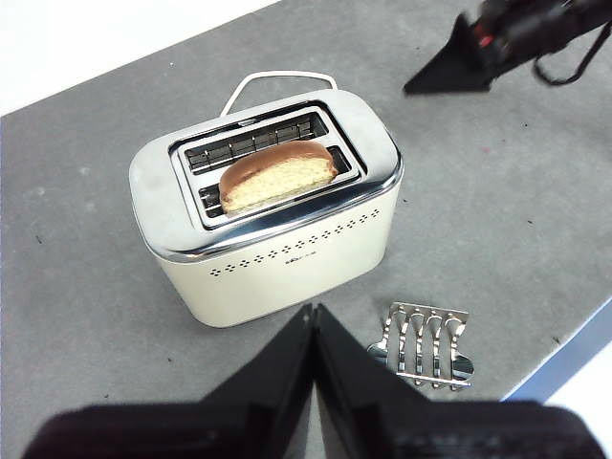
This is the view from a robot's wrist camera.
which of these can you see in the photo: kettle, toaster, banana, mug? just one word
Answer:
toaster
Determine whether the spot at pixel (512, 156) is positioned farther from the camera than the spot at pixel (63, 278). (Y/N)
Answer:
Y
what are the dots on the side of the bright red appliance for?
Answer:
the appliance is cream, not red; the dots look decorative
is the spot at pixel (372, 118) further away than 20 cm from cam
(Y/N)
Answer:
Y
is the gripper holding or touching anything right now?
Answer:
no, it doesn't look like it's holding or touching anything.
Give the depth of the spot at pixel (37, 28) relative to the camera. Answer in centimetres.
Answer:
65.3 cm
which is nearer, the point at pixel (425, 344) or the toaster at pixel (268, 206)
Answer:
the toaster
